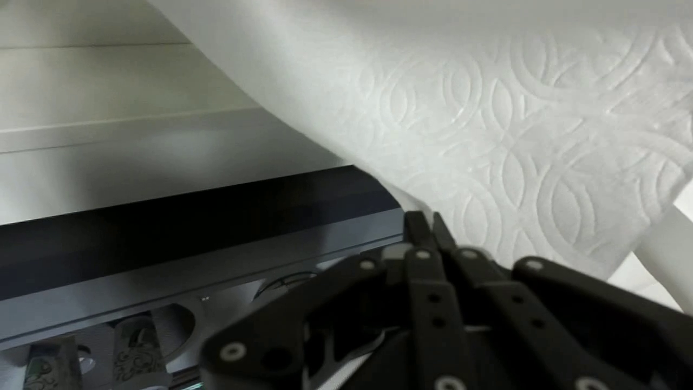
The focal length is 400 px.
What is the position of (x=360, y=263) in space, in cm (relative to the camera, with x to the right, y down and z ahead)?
(0.3, 2.0, 11.9)

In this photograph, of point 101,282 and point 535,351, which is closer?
point 535,351

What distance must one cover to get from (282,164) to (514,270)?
35.8 cm

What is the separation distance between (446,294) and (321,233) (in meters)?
0.54

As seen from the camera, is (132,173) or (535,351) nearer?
(535,351)

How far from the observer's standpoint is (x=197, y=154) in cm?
39.2

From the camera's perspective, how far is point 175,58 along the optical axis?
15.12 inches

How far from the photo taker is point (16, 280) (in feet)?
1.52

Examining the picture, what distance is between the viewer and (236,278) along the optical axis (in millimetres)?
644

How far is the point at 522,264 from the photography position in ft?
0.40

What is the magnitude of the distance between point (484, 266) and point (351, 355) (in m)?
0.05

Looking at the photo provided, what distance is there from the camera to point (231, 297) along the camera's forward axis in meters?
0.80

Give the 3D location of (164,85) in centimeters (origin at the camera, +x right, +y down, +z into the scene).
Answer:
(-16.8, -10.1, 36.2)

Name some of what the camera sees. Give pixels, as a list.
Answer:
- window sill (135, 157)
- loose sheet (503, 141)

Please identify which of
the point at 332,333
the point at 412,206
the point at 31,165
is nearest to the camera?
the point at 332,333

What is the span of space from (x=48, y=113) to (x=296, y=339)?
1.101ft

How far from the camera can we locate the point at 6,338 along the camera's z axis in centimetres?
53.7

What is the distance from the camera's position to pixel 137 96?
1.143ft
